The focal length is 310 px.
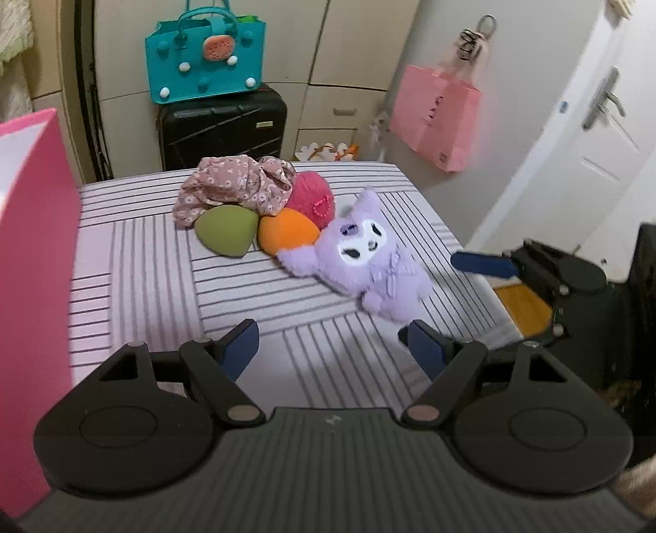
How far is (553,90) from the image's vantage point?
0.50m

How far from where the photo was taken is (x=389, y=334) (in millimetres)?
227

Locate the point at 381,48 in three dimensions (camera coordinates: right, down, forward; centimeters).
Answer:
(18.3, -73.0, 90.4)

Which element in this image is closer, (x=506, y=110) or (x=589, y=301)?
(x=589, y=301)

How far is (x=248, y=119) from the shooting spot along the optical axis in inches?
28.10

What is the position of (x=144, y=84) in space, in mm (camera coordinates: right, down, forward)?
(-540, -488, 664)

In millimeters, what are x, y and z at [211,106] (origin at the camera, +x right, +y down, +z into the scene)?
(-296, -363, 656)

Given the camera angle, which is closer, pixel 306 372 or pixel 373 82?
pixel 306 372

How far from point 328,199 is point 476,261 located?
0.439ft

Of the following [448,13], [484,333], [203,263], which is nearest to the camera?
[203,263]

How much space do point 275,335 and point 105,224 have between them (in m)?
0.18

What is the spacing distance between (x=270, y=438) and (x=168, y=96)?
795mm

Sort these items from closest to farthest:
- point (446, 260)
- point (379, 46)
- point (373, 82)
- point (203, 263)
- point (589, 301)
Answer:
point (589, 301) < point (203, 263) < point (446, 260) < point (379, 46) < point (373, 82)

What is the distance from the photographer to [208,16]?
0.60 m

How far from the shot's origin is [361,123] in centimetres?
115.5

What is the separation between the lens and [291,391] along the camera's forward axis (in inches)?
7.11

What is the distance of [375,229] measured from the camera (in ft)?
0.79

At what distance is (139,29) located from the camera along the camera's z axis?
20.79 inches

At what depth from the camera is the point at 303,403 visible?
177 mm

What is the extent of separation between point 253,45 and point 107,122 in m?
0.51

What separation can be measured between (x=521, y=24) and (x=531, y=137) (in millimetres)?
326

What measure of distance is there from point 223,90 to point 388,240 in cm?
66.7

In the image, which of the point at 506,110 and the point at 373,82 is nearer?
the point at 506,110
